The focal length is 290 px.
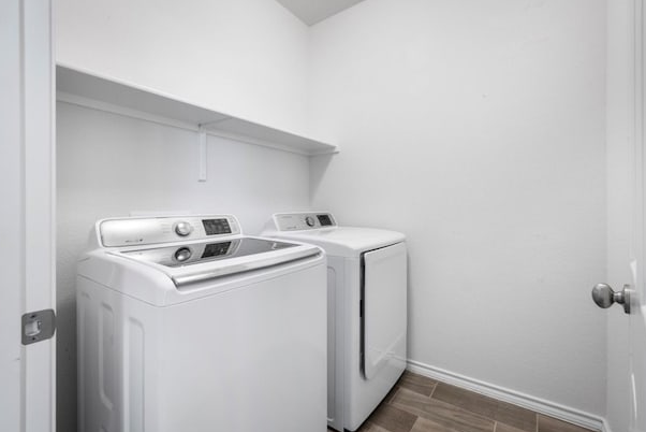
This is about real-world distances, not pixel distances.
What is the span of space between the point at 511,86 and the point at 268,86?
5.28ft

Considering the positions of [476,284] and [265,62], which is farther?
[265,62]

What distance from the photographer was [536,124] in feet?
5.22

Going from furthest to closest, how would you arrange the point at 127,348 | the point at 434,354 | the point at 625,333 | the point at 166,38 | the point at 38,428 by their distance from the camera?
the point at 434,354
the point at 166,38
the point at 625,333
the point at 127,348
the point at 38,428

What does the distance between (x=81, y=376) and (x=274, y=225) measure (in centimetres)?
109

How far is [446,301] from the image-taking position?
73.5 inches

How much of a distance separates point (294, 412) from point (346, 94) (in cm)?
214

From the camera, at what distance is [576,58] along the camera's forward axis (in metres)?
1.49

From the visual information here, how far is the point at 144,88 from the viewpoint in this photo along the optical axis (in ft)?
3.91

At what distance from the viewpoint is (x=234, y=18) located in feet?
6.26

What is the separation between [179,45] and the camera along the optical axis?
5.30ft

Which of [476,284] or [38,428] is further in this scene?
[476,284]

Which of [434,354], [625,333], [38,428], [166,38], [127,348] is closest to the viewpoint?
[38,428]

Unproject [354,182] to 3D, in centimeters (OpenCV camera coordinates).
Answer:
(25, -27, 226)

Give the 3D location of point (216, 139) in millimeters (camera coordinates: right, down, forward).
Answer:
(-657, -473, 1784)

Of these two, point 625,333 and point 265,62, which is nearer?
point 625,333

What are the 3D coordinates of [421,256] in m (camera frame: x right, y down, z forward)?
(0.68, 0.28, 1.96)

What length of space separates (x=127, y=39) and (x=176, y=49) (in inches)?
9.8

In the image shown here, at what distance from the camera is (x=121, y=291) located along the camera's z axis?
2.75 feet

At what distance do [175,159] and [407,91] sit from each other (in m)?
1.58

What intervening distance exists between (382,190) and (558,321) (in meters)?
1.28

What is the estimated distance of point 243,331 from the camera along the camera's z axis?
88 cm

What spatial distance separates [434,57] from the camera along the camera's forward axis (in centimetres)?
192
